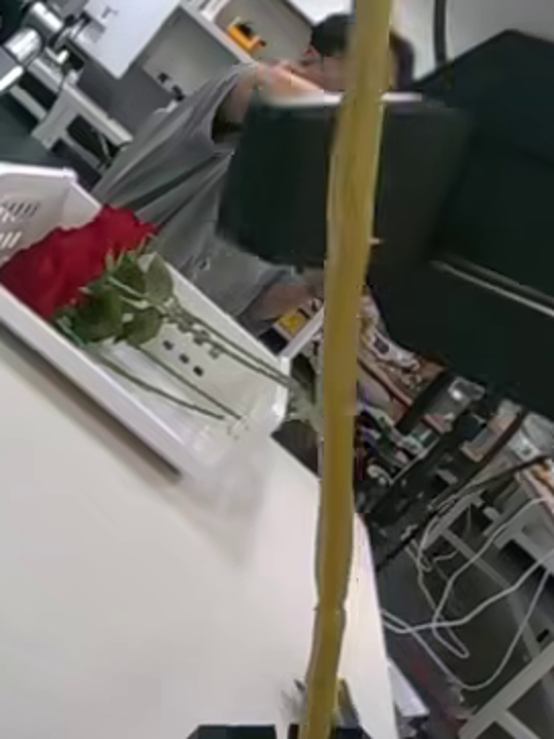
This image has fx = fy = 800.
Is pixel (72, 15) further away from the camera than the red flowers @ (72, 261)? Yes.
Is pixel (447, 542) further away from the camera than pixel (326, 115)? Yes.
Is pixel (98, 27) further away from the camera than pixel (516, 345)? Yes.
